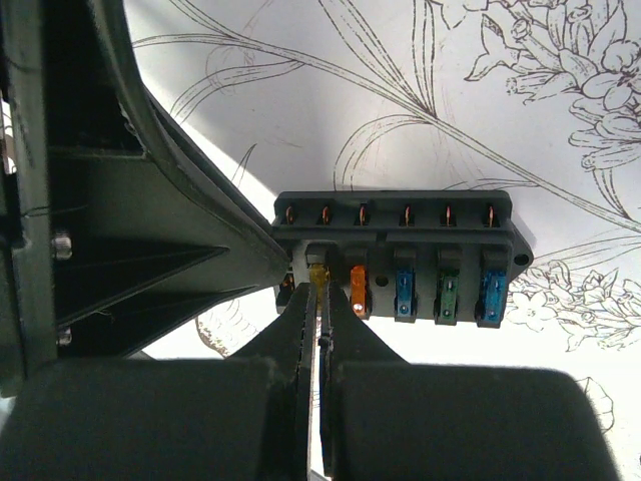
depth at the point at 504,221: 14.2 cm
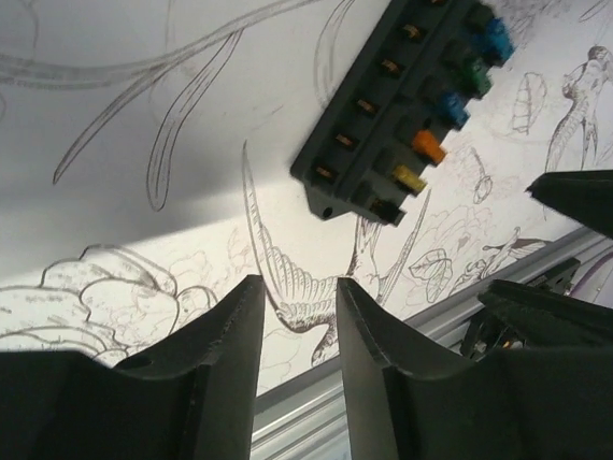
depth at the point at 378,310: 10.7 cm
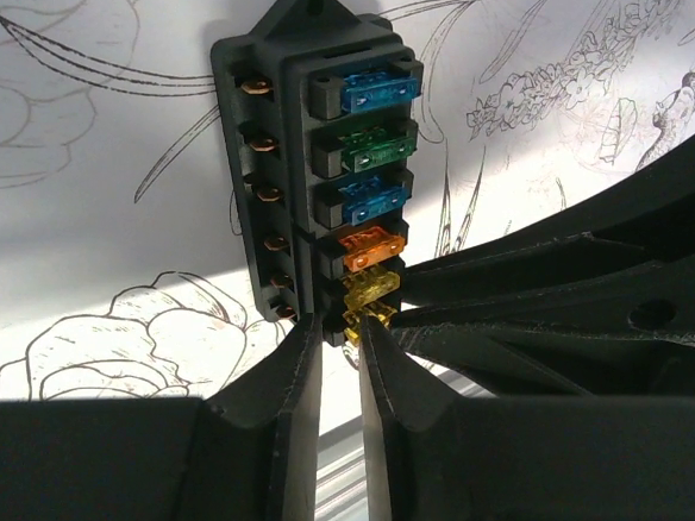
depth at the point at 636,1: 21.2 cm
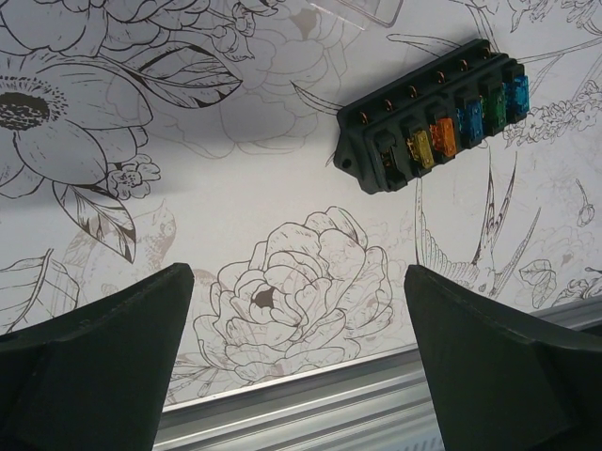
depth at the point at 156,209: 18.4 cm
